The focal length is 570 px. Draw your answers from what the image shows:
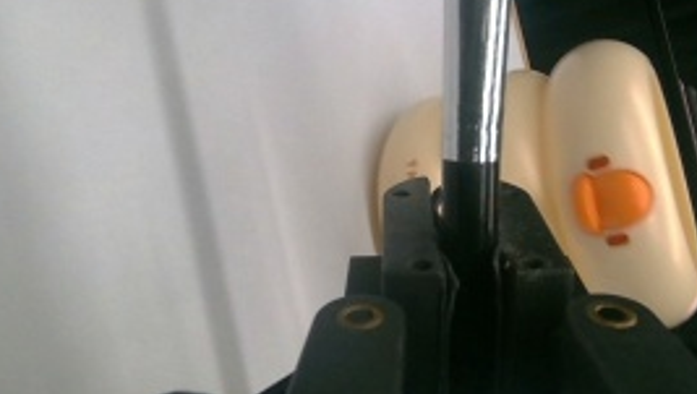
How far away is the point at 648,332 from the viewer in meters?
0.06

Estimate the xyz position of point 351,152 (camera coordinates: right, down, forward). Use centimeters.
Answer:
(0.1, -1.6, 20.7)

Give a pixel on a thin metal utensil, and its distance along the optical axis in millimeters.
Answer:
[481,22], 74 millimeters

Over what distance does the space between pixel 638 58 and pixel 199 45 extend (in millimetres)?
136

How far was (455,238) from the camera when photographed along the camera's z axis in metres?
0.08

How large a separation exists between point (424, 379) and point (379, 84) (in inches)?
6.84

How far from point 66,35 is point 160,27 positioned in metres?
0.03

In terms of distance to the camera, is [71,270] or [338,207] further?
[338,207]

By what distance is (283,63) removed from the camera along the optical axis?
0.610ft

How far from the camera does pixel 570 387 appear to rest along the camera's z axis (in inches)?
2.65

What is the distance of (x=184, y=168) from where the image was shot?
0.478ft

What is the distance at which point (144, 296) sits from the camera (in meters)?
0.13

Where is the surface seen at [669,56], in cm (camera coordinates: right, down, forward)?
(61.7, -27.1, 102.9)

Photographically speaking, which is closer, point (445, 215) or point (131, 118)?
point (445, 215)

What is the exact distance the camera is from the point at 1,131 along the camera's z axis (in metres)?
0.11

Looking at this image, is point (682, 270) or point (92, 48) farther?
point (682, 270)

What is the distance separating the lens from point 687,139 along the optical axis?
1.03 m
